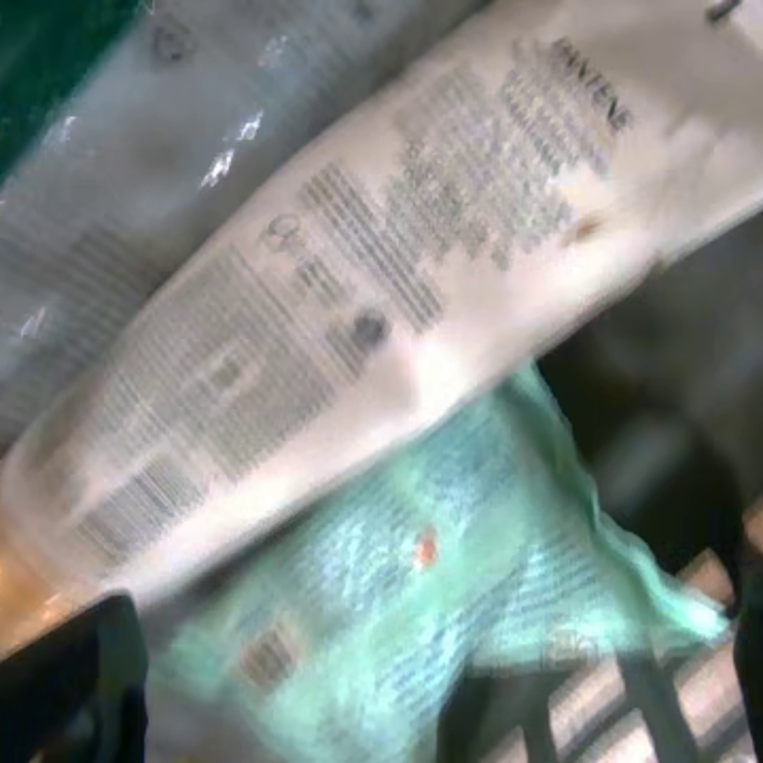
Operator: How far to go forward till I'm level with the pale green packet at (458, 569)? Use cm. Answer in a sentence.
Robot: The remaining forward travel before the fingers are even with the pale green packet at (458, 569) is 5.8 centimetres.
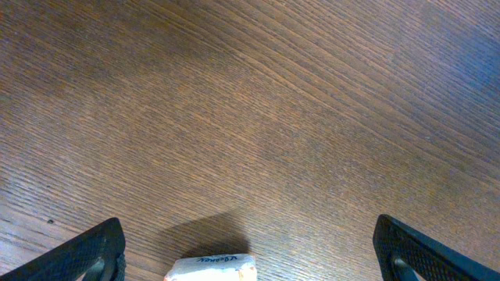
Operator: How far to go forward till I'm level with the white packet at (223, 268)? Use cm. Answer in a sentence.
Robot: The remaining forward travel before the fingers are even with the white packet at (223, 268) is 3.0 centimetres.
